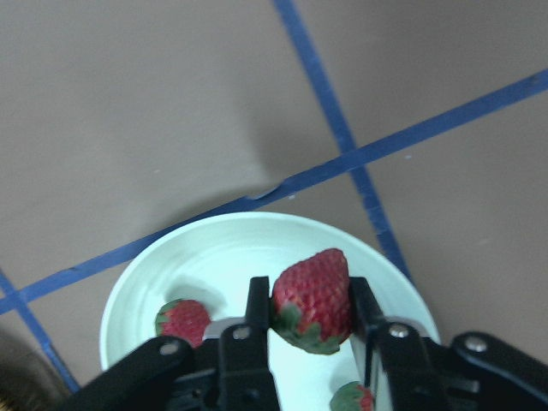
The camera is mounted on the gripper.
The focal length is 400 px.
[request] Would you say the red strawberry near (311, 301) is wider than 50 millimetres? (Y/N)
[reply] N.
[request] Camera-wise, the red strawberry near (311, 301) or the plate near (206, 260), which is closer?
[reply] The closer one is the red strawberry.
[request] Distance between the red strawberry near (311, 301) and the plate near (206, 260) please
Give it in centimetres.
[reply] About 11.8 centimetres.
